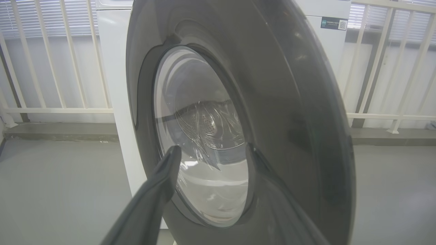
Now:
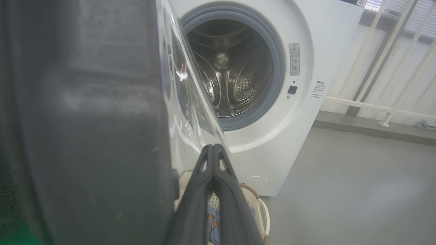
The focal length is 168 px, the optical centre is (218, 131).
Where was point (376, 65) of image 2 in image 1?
[370, 76]
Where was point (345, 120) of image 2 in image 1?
[353, 133]
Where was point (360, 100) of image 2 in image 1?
[363, 111]
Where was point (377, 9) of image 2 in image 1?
[359, 26]
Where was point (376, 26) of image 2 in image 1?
[362, 41]
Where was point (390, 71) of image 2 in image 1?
[386, 79]
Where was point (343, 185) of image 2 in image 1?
[367, 204]
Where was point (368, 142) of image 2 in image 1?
[382, 152]
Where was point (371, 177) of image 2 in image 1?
[394, 191]
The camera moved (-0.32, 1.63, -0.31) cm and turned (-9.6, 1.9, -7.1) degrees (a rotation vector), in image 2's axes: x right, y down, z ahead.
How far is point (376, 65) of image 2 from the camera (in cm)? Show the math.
Match in image 1: (370, 76)
Lens distortion: too large to triangulate
Depth by eye ≈ 125.7 cm
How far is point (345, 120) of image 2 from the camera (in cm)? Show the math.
Match in image 1: (353, 133)
Lens distortion: small
With the camera's turn undone = (353, 133) rotated by (9.6, -1.9, 7.1) degrees = (345, 121)
Parallax in y = 121 - 120 = 1 px, too small to triangulate
Depth by eye ≈ 144.1 cm
